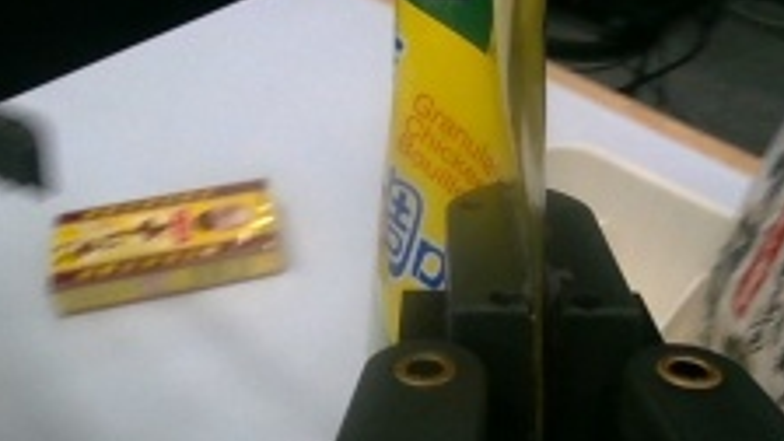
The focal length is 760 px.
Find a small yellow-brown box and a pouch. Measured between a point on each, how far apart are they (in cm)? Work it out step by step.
Small yellow-brown box: at (169, 239), depth ≈ 41.9 cm
Pouch: at (456, 26), depth ≈ 10.5 cm
Difference in the image plane ≈ 15.4 cm
Depth difference = 41.9 − 10.5 = 31.4 cm
Straight-line distance = √(difference in the image plane² + depth difference²) = √(15.4² + 31.4²) = 35.0 cm
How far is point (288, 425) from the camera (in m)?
0.361
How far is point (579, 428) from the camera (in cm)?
8.1
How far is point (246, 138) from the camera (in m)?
0.526
